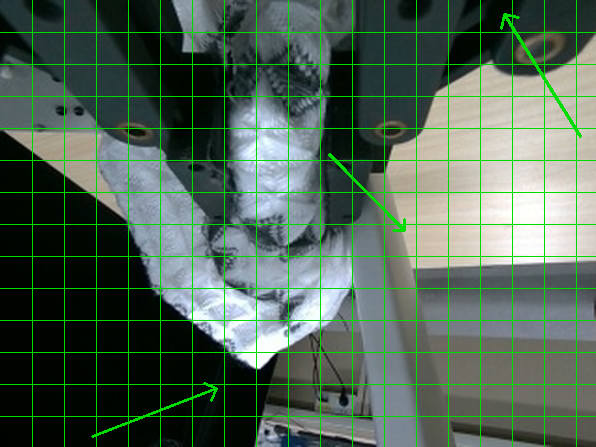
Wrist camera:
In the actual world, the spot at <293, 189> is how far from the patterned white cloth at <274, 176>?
0.2 in
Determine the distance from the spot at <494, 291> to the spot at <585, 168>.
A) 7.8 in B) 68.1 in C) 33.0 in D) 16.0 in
B) 68.1 in
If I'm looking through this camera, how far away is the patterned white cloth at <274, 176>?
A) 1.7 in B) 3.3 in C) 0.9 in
B) 3.3 in
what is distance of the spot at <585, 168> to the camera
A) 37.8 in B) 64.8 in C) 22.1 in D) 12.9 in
D) 12.9 in
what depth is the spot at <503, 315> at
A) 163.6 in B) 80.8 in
B) 80.8 in
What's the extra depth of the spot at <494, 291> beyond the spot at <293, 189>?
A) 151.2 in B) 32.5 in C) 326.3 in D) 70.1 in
D) 70.1 in
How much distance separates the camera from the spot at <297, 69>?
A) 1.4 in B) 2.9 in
B) 2.9 in
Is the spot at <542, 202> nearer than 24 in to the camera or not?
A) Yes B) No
A) Yes
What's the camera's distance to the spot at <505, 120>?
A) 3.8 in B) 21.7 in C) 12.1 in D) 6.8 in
C) 12.1 in
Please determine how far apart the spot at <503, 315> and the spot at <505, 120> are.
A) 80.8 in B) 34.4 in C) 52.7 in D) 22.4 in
A) 80.8 in
